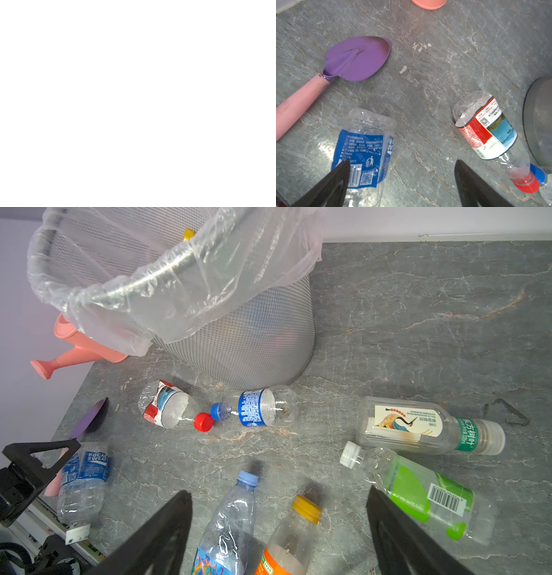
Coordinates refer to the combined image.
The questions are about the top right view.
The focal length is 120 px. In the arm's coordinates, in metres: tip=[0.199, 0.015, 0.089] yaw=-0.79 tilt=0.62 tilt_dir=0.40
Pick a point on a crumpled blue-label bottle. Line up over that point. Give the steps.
Crumpled blue-label bottle: pixel (364, 148)
Going straight down, the gripper lands at: (389, 153)
Error right in the image ≈ -0.027 m
Error up in the image ≈ 0.010 m
Image right, in the arm's axes = (cos(yaw), sin(yaw)) = (cos(-0.79), sin(-0.79)) = (0.704, -0.710)
Image up, in the arm's axes = (-sin(yaw), cos(yaw)) = (0.710, 0.704)
Move = error right × image right + error up × image up = -0.027 × (0.704, -0.710) + 0.010 × (0.710, 0.704) = (-0.012, 0.026) m
Target = tip + move = (0.199, 0.015) + (-0.012, 0.026) = (0.187, 0.041) m
Length of the move = √((-0.012)² + 0.026²) = 0.029 m
Lined up already (within 0.02 m)? 0.029 ≥ 0.02, so no
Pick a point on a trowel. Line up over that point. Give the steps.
Trowel: pixel (354, 59)
Going straight down, the gripper lands at: (389, 153)
Error right in the image ≈ -0.042 m
Error up in the image ≈ 0.111 m
Image right, in the arm's axes = (cos(yaw), sin(yaw)) = (cos(-0.79), sin(-0.79)) = (0.704, -0.710)
Image up, in the arm's axes = (-sin(yaw), cos(yaw)) = (0.710, 0.704)
Move = error right × image right + error up × image up = -0.042 × (0.704, -0.710) + 0.111 × (0.710, 0.704) = (0.049, 0.108) m
Target = tip + move = (0.199, 0.015) + (0.049, 0.108) = (0.248, 0.123) m
Length of the move = √(0.049² + 0.108²) = 0.119 m
Lined up already (within 0.02 m)? 0.119 ≥ 0.02, so no
